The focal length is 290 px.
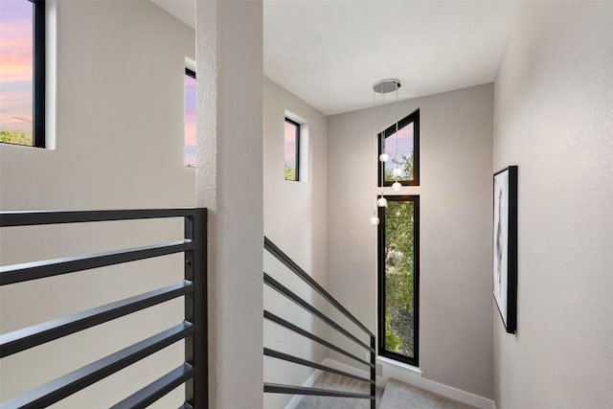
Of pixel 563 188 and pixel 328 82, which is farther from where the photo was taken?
pixel 328 82

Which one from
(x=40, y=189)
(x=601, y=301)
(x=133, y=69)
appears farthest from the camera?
(x=133, y=69)

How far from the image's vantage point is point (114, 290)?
1.48 meters

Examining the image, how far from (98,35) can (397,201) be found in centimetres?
314

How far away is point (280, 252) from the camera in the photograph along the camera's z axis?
38.7 inches

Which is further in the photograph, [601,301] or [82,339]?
[82,339]

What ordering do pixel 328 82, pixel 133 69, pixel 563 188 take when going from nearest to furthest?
1. pixel 563 188
2. pixel 133 69
3. pixel 328 82

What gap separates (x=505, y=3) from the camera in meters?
1.73

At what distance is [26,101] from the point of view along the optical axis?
4.12 ft

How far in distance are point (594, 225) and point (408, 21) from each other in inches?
65.8

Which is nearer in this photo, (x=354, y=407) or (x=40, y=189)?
(x=40, y=189)

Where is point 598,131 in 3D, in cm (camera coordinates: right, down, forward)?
(79, -20, 79)

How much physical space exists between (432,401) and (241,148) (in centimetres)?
357

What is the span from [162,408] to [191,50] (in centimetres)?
220

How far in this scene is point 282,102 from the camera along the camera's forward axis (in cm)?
303

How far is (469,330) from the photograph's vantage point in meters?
3.04

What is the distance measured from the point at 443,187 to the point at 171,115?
109 inches

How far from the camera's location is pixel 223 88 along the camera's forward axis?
749 mm

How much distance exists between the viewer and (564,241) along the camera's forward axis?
1.00 meters

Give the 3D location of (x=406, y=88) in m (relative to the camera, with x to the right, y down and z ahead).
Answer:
(1.05, -1.21, 3.05)

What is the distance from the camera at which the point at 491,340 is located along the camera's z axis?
293 centimetres

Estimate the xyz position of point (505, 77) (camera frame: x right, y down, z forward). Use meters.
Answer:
(1.53, -0.98, 2.24)

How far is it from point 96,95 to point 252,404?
152 cm
